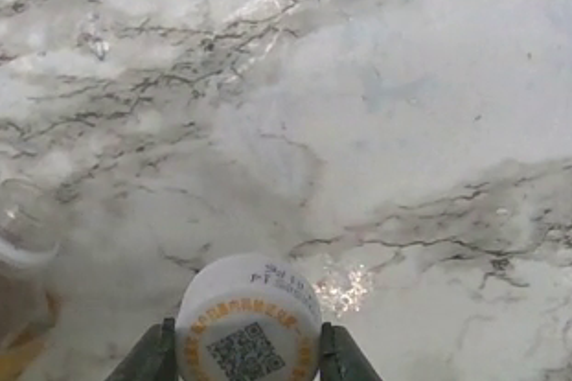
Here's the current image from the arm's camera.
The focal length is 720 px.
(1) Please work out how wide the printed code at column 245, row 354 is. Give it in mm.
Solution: 11 millimeters
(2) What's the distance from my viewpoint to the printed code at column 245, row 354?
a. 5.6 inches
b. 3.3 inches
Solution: a
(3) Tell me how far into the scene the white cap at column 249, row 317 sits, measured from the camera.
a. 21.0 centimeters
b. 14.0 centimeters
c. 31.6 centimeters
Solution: b
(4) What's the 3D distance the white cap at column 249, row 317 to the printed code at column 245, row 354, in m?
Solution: 0.008 meters
